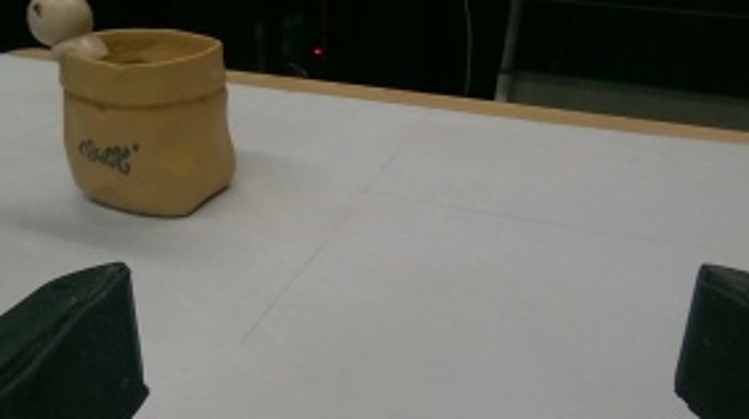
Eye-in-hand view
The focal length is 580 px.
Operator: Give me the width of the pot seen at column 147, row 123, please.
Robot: 80 millimetres
